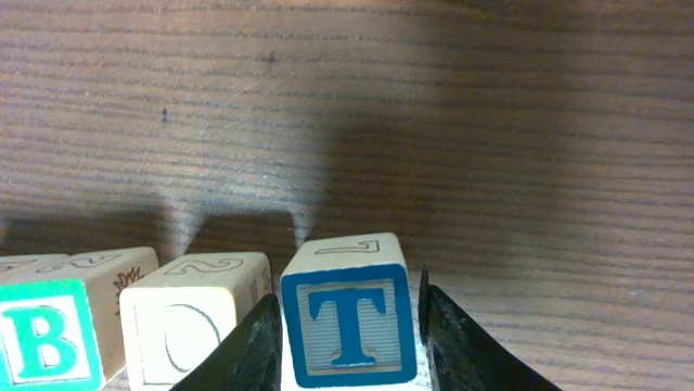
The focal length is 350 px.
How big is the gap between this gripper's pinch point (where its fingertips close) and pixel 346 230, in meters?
0.028

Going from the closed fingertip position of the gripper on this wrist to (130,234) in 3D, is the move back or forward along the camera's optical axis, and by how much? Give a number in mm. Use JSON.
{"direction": "forward", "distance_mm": 22}

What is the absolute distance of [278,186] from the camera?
111mm

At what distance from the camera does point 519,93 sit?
103mm

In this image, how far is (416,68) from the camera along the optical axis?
0.341 ft

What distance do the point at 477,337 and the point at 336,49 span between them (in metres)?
0.085

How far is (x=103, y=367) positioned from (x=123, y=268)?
2.6cm

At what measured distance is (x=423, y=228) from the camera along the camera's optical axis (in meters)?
0.109

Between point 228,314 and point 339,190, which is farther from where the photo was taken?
point 339,190

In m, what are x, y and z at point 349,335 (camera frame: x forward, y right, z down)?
(0.082, 0.001, 0.033)

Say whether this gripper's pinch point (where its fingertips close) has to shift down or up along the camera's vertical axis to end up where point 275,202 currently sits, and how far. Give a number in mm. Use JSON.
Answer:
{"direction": "up", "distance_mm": 32}

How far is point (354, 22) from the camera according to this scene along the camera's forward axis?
0.104 m

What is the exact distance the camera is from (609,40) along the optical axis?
0.325 ft

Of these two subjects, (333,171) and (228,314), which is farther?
(333,171)

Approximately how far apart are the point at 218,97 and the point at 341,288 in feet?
0.231

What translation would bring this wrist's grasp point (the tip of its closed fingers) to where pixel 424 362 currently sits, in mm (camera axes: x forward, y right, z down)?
(19, 27, 20)

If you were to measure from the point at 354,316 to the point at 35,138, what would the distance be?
0.120 meters

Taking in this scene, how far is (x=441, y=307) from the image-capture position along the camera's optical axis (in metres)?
0.082

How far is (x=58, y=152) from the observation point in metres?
0.116

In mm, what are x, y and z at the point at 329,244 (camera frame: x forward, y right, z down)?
(103, -4, 15)

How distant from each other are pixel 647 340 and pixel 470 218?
67 mm

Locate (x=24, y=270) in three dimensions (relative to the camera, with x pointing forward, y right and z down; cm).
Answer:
(10.1, -9.2, 2.2)

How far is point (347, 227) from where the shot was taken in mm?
111

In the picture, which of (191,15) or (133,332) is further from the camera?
(191,15)

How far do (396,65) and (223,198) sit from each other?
2.66 inches
